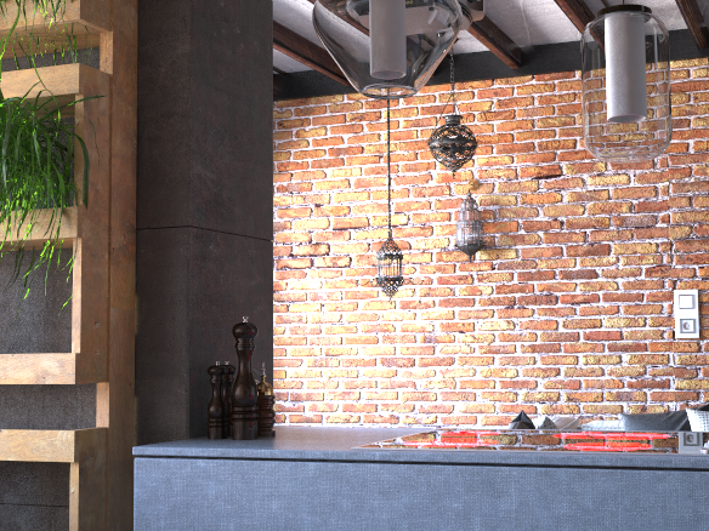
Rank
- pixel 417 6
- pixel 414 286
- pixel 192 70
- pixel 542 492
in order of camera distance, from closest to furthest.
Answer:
pixel 542 492 < pixel 417 6 < pixel 192 70 < pixel 414 286

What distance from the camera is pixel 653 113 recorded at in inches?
89.6

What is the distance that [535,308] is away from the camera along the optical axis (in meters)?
5.92

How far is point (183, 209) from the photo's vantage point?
2612mm

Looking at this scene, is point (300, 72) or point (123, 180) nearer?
point (123, 180)

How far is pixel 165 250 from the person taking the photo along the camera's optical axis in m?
2.63

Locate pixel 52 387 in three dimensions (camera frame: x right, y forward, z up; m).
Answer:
(-0.74, 2.74, -0.30)

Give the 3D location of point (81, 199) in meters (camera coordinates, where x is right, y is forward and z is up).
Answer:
(-0.61, 2.49, 0.15)

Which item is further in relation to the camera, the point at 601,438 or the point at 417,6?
the point at 417,6

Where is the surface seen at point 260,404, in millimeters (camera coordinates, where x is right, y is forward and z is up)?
(-220, 2574, -328)

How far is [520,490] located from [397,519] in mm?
258

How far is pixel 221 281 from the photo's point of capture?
2718 mm

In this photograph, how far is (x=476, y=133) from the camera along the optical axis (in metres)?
6.13

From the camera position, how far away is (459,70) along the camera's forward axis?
6.15 metres

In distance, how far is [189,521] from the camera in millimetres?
2306

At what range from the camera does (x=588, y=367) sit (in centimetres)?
577

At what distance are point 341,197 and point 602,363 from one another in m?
1.85

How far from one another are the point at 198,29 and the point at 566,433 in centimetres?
131

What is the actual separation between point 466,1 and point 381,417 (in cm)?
321

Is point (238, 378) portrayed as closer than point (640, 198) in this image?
Yes

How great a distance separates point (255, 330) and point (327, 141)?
4105mm

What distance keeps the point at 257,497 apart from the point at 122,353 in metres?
0.56

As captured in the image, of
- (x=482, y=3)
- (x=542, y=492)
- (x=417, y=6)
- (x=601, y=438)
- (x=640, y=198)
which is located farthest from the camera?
(x=640, y=198)
